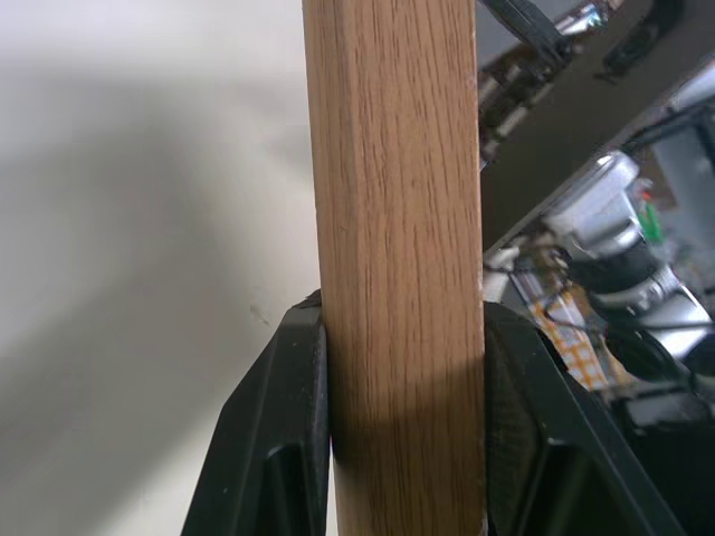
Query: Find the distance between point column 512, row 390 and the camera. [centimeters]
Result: approximately 6.3 cm
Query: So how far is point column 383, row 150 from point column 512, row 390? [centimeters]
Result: approximately 4.4 cm
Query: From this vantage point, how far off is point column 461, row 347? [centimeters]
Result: approximately 7.3 cm
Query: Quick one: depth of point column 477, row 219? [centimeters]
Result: approximately 7.5 cm
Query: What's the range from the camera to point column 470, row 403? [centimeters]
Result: approximately 7.3 cm
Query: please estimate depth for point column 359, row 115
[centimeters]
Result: approximately 7.5 cm
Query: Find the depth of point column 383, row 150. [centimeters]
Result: approximately 7.5 cm
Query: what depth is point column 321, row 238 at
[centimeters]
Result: approximately 8.1 cm
